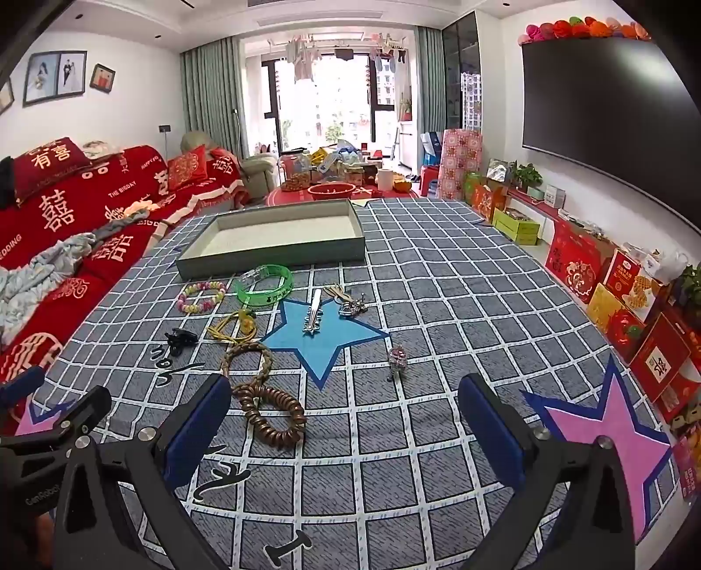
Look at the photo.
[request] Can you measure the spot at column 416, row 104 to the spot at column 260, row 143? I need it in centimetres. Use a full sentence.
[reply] The 3D distance between the spot at column 416, row 104 and the spot at column 260, row 143 comes to 264 centimetres.
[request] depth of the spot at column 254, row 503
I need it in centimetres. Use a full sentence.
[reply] Measured from the camera, the spot at column 254, row 503 is 13 centimetres away.
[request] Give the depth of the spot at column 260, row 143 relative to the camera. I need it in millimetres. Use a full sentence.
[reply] The spot at column 260, row 143 is at a depth of 3897 millimetres.
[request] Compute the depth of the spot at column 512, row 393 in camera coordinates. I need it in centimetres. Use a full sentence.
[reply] From the lens, the spot at column 512, row 393 is about 19 centimetres away.
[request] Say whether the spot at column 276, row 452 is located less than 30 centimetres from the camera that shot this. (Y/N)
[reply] Y
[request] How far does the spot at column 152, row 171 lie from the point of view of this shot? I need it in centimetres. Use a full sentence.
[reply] The camera is separated from the spot at column 152, row 171 by 166 centimetres.
